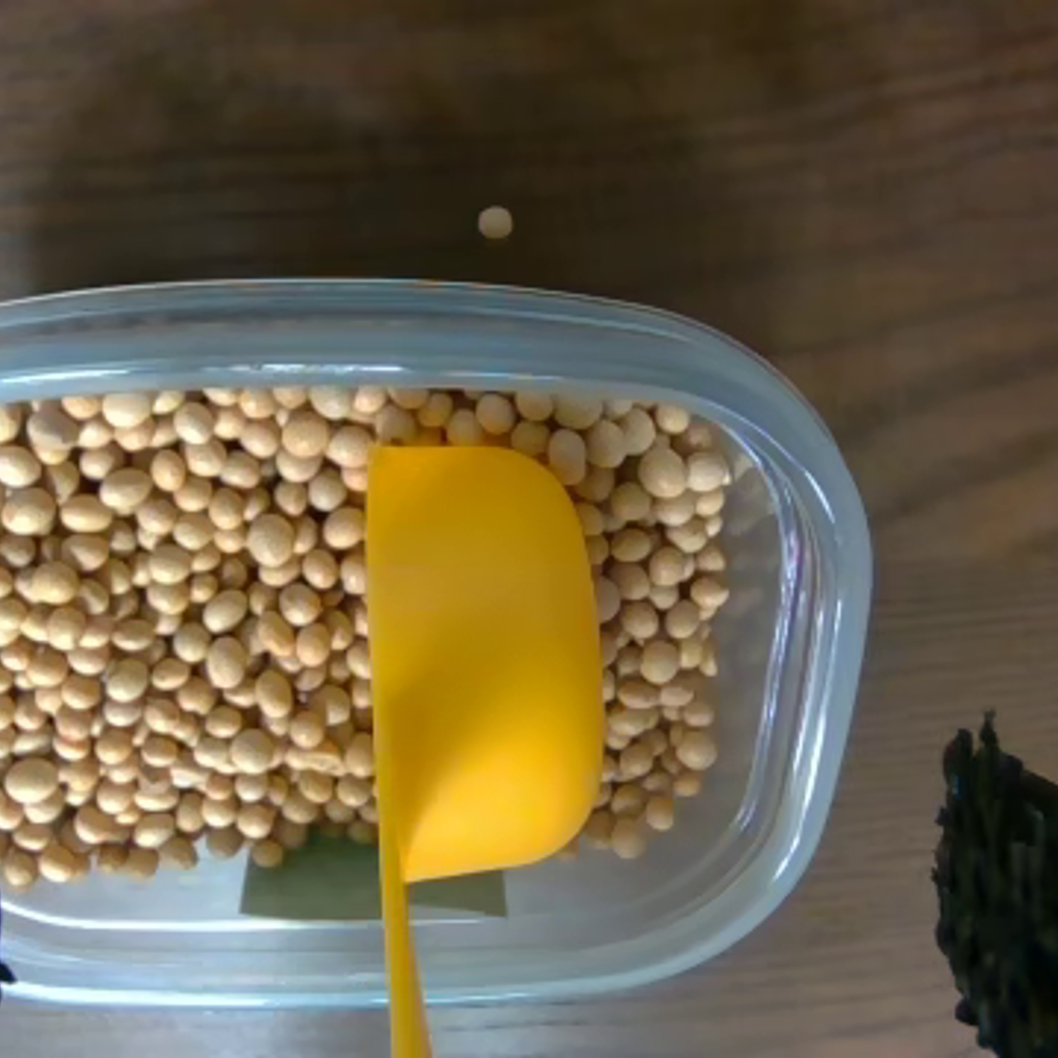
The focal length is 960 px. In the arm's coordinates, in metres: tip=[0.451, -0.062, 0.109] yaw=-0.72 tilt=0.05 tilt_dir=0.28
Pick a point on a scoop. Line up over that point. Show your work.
Scoop: pixel (480, 586)
Where the gripper would land: (422, 691)
Offset right in the image ≈ 0.009 m
Offset up in the image ≈ 0.011 m
Image right, in the arm's axes = (cos(yaw), sin(yaw)) = (cos(-0.72), sin(-0.72)) = (0.752, -0.659)
Image up, in the arm's axes = (-sin(yaw), cos(yaw)) = (0.659, 0.752)
Move = offset right × image right + offset up × image up = 0.009 × (0.752, -0.659) + 0.011 × (0.659, 0.752) = (0.014, 0.002) m
Goal = tip + move = (0.451, -0.062) + (0.014, 0.002) = (0.465, -0.060) m
Distance to move = √(0.014² + 0.002²) = 0.014 m
Lined up already (within 0.02 m)? 0.014 < 0.02, so yes
